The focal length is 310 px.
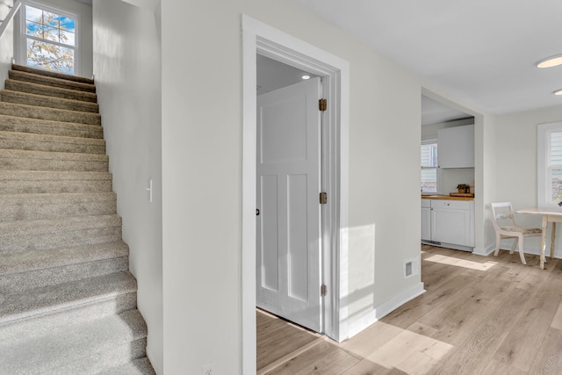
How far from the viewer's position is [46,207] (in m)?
2.30

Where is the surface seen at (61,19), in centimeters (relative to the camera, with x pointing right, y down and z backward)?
(-392, -300, -548)

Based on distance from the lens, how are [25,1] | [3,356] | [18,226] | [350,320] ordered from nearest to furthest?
[3,356], [18,226], [350,320], [25,1]

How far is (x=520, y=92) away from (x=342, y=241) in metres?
3.45

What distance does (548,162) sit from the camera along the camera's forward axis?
4.81 m

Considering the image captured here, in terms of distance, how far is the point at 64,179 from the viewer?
255 cm

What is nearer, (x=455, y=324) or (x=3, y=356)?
(x=3, y=356)

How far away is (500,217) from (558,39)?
3167 mm

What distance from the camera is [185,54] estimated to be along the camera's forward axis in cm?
148

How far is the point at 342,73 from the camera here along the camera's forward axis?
2.31 m

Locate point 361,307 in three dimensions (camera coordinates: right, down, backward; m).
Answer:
(0.66, 0.99, -2.52)

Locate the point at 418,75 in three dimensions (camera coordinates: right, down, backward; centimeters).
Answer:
(144, -117, -321)

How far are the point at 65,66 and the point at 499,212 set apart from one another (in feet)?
26.4

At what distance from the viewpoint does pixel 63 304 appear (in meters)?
1.64

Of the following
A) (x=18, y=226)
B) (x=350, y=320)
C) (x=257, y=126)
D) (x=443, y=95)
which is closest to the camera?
(x=18, y=226)

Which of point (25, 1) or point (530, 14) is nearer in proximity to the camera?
point (530, 14)

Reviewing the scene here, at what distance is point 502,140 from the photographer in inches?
206

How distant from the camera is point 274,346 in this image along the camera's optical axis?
7.43ft

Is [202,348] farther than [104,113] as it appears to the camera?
No

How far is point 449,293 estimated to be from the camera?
10.7ft

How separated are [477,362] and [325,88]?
7.13ft

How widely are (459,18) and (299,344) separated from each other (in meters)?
2.59

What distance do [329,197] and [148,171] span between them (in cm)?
132
